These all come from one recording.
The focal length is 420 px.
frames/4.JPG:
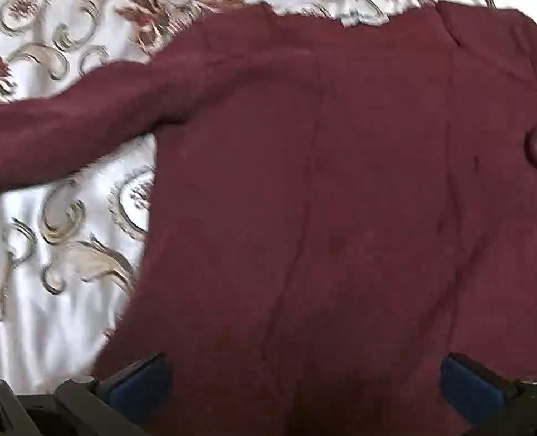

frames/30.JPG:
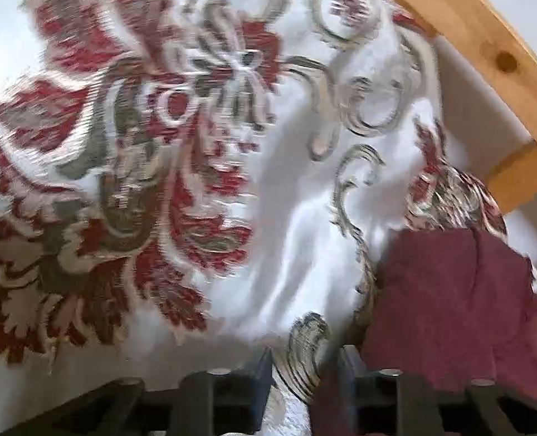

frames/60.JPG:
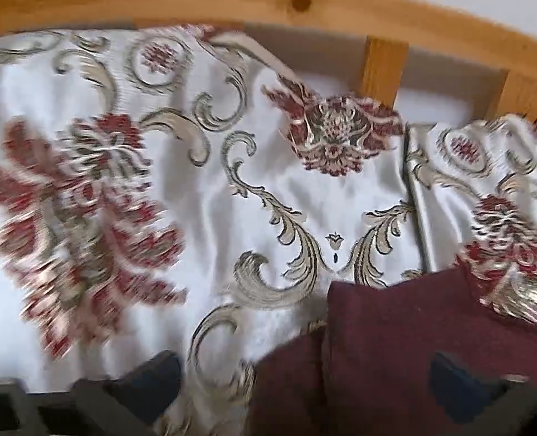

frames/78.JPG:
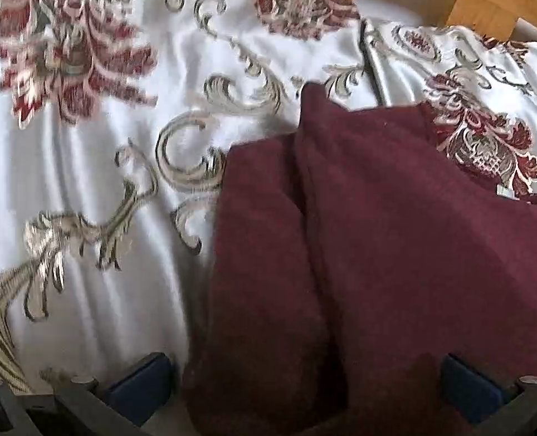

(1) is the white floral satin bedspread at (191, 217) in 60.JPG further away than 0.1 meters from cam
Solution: Yes.
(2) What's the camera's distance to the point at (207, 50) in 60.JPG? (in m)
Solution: About 0.383 meters.
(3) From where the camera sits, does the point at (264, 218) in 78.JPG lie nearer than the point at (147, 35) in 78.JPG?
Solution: Yes.
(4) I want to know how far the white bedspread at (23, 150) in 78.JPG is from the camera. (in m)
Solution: About 0.175 meters.
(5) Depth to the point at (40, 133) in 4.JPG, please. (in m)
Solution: About 0.286 meters.
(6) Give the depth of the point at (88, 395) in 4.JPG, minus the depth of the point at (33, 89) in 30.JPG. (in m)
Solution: -0.027 meters.
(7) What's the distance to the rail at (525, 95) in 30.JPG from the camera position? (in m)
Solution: About 0.314 meters.
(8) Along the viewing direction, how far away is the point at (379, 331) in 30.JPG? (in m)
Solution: About 0.197 meters.
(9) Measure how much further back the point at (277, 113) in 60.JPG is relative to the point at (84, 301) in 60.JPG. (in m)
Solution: About 0.174 meters.
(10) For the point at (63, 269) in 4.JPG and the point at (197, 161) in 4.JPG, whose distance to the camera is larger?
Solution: The point at (197, 161) in 4.JPG.
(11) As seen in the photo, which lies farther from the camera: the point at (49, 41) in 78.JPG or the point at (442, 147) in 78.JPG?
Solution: The point at (442, 147) in 78.JPG.
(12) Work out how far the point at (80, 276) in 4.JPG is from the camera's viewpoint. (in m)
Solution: About 0.245 meters.
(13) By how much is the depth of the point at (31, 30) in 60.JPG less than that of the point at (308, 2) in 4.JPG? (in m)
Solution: 0.092 meters.
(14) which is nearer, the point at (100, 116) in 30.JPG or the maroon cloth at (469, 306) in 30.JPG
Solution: The point at (100, 116) in 30.JPG.
